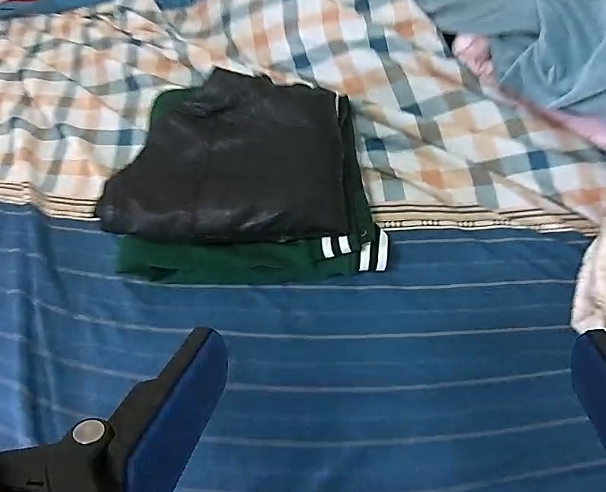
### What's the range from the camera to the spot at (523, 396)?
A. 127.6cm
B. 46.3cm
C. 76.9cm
B

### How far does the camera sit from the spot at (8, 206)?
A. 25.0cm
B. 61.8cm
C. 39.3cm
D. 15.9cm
B

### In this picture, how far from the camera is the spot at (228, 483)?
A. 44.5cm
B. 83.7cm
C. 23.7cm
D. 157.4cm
A

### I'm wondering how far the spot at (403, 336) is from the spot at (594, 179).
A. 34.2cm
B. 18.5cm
A

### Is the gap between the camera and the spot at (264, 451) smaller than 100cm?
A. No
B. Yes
B

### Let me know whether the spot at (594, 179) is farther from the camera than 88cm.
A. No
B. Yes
A

